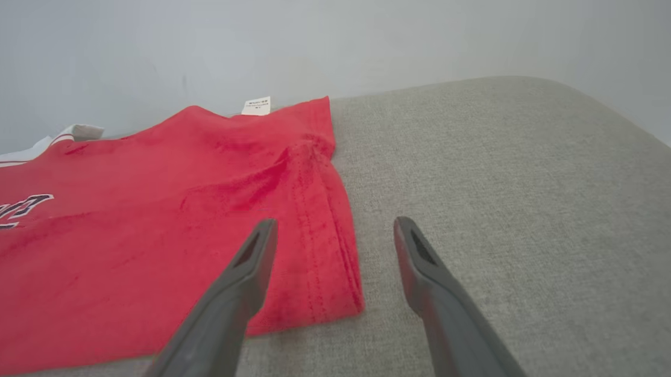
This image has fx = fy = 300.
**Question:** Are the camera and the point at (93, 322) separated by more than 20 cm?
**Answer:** no

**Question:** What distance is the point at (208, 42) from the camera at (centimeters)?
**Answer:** 41.2 cm

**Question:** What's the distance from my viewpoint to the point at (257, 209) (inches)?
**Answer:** 6.8 in

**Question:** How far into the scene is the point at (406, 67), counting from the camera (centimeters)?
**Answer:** 43.7 cm

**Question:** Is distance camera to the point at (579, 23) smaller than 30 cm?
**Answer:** no

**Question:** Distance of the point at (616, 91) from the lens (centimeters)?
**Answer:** 46.1 cm

